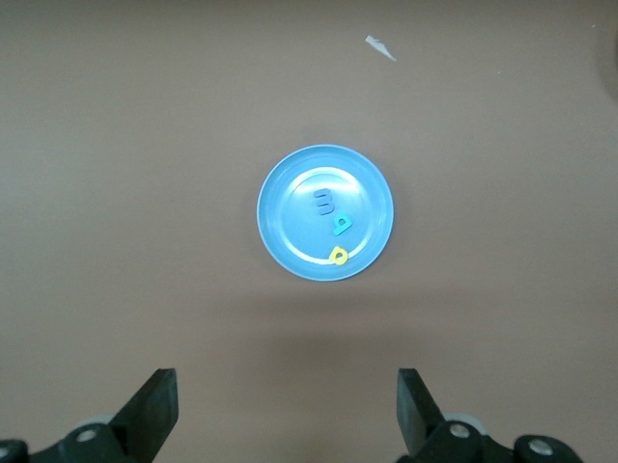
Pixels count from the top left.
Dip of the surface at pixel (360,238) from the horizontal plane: 4 degrees
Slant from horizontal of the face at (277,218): 22 degrees
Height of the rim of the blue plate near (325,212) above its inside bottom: 0.6 inches
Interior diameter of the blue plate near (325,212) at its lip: 7.3 inches
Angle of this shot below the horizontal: 84 degrees
